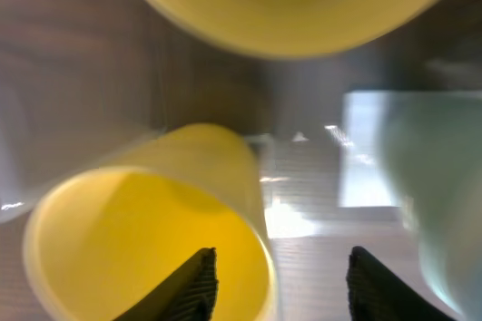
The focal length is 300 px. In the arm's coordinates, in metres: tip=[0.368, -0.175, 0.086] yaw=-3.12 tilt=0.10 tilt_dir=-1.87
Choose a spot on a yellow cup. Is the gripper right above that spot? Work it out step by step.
Yellow cup: at (98, 276)
Spot straight below the gripper: (269, 162)
Offset right in the picture ≈ -0.068 m
Offset up in the picture ≈ -0.020 m
Picture right, in the arm's axes = (cos(yaw), sin(yaw)) = (cos(-3.12), sin(-3.12)) = (-1.000, -0.022)
Picture up, in the arm's axes = (-sin(yaw), cos(yaw)) = (0.022, -1.000)
Move = offset right × picture right + offset up × picture up = -0.068 × (-1.000, -0.022) + (-0.020) × (0.022, -1.000) = (0.068, 0.021) m
New position = tip + move = (0.368, -0.175) + (0.068, 0.021) = (0.436, -0.154) m
Distance to move = √(0.068² + 0.021²) = 0.071 m
Lined up (within 0.02 m)? 0.071 ≥ 0.02, so no
